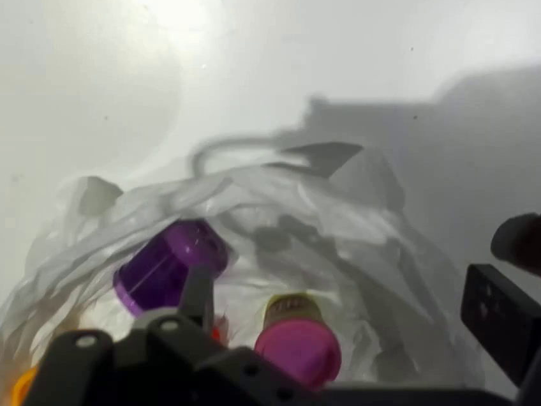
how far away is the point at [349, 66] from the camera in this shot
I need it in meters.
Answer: Around 0.279 m
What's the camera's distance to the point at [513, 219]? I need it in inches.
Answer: Around 12.0 in
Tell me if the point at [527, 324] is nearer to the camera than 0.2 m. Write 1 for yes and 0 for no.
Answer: 1
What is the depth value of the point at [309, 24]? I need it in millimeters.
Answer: Around 272 mm
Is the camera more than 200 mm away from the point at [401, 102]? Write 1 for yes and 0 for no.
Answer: 1
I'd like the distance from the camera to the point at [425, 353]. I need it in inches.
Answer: Around 11.3 in
